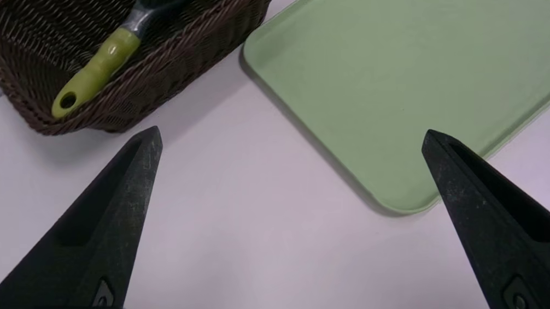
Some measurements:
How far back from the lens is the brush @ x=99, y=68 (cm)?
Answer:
33.0 cm
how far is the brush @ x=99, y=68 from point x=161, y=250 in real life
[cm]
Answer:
18.8 cm
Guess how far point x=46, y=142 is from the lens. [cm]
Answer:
41.5 cm
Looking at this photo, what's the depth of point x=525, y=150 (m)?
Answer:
0.333 m
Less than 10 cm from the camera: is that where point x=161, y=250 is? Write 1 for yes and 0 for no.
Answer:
0
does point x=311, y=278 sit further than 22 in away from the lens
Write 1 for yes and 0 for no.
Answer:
0
